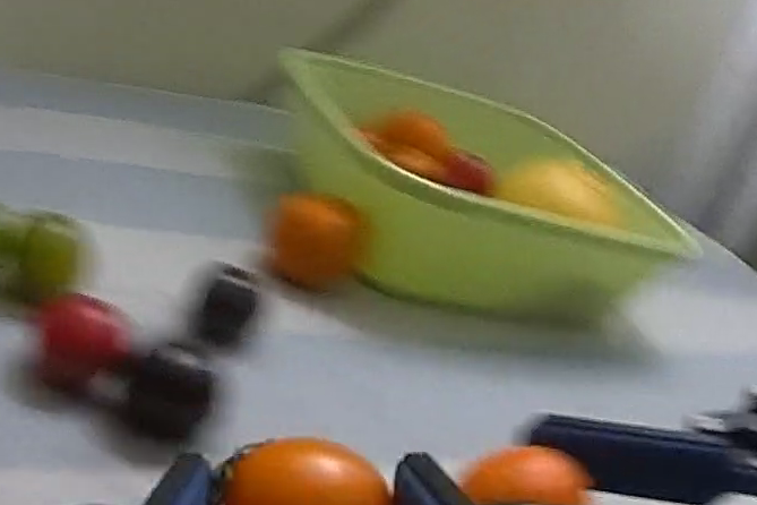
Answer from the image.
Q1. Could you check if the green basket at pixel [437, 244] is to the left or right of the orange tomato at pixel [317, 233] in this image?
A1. right

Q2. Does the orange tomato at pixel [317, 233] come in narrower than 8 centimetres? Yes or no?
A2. yes

